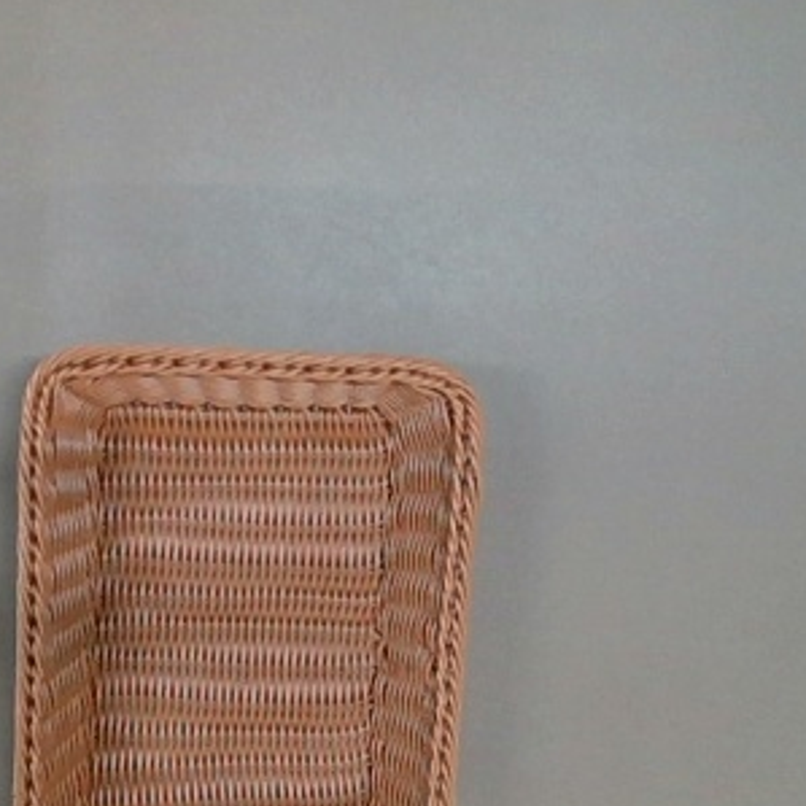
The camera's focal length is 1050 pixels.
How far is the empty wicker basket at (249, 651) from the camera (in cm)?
57.7
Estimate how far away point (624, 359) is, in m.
0.615
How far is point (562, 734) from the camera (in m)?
0.646
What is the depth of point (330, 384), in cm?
58.3
